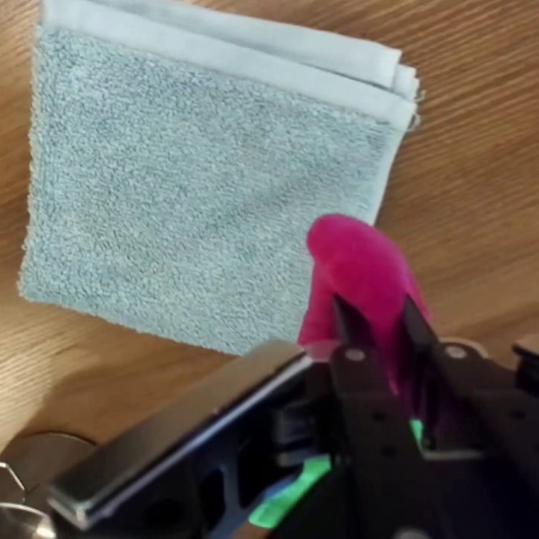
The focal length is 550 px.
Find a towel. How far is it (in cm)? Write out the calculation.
Pixel: (223, 120)
Edges: (30, 141), (377, 213)
Size in the image = sqrt((377 - 30)**2 + (213 - 141)**2) = 354 px
Actual size ~ 18.1 cm
Distance from the camera = focal length * actual size / size in the image = 550 * 18.1 / 354 = 28.1 cm
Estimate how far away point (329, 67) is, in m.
0.253
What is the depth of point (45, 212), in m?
0.294
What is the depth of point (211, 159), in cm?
27.1
